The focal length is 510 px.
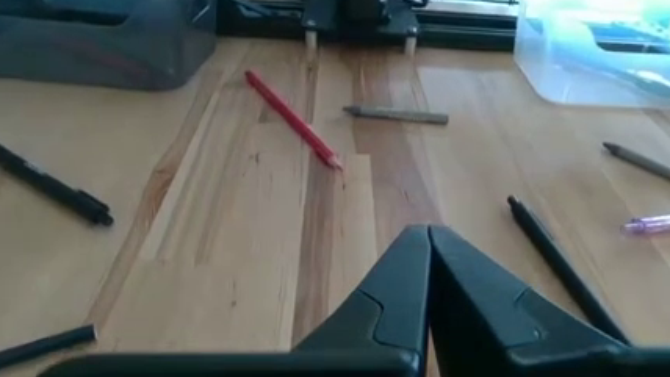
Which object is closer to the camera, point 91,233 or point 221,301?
point 221,301

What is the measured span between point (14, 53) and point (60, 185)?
0.587 ft

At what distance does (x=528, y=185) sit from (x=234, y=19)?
359 mm

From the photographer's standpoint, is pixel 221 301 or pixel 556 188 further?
pixel 556 188

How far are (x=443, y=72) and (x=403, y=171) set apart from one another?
7.26 inches

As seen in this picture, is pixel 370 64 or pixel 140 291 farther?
pixel 370 64

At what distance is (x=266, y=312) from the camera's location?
26.2 centimetres

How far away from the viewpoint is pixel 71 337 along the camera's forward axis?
0.243m

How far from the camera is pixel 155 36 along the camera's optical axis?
411mm

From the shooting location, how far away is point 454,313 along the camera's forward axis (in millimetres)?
78

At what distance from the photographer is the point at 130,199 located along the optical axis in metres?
0.329

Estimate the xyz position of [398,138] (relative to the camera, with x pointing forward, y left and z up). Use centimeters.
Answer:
(40.0, -5.1, 4.0)

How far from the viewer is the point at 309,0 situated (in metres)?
0.576

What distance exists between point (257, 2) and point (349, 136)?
10.81 inches

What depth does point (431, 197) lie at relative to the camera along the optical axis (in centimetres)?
34.1

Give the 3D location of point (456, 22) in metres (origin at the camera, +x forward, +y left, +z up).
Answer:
(0.586, -0.146, 0.199)

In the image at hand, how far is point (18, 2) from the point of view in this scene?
1.622ft
